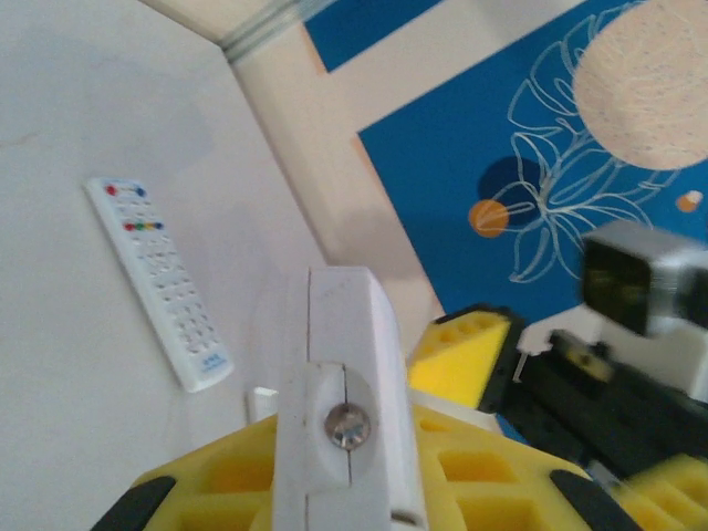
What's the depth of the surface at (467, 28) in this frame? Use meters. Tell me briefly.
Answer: The range from the camera to the surface at (467, 28) is 0.669 meters.
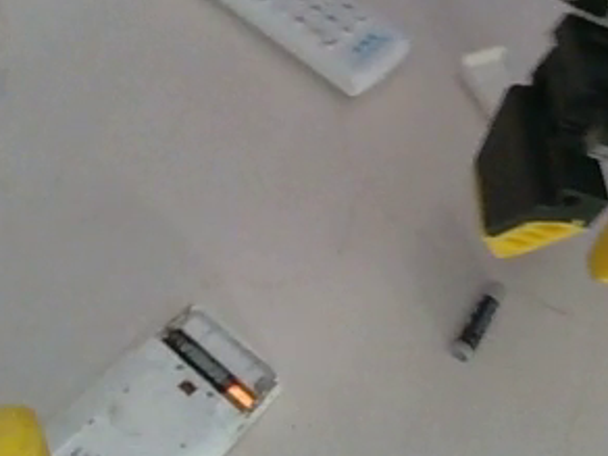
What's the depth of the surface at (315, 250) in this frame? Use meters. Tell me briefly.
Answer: The range from the camera to the surface at (315, 250) is 0.383 meters.
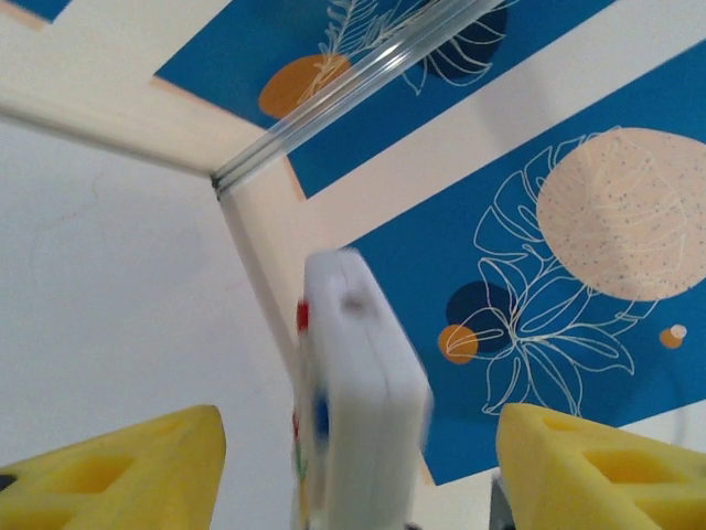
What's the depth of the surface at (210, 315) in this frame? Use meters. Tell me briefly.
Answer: The range from the camera to the surface at (210, 315) is 0.619 meters.
